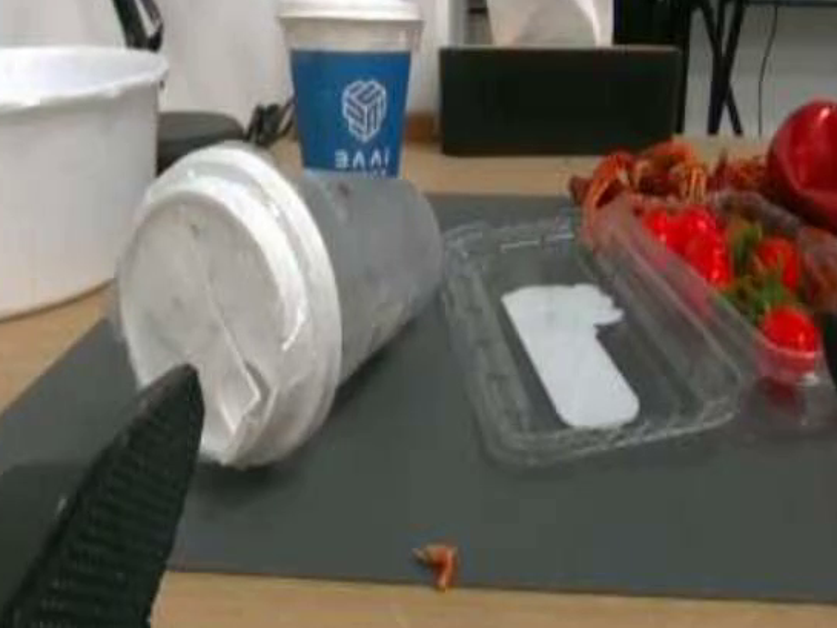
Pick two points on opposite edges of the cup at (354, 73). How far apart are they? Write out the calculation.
True size ≈ 6.9 cm
Edges: (292, 68), (408, 79)
Size in pixels = √((408 - 292)² + (79 - 68)²) = 117 px
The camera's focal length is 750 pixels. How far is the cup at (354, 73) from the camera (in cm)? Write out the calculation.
Distance from the camera = focal length · true size / size in pixels = 750 · 6.9 / 117 = 44.2 cm
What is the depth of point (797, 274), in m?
0.39
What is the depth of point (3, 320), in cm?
40.0
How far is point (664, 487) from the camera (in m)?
0.27
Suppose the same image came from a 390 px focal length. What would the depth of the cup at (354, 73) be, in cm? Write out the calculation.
Distance from the camera = focal length · true size / size in pixels = 390 · 6.9 / 117 = 23.0 cm
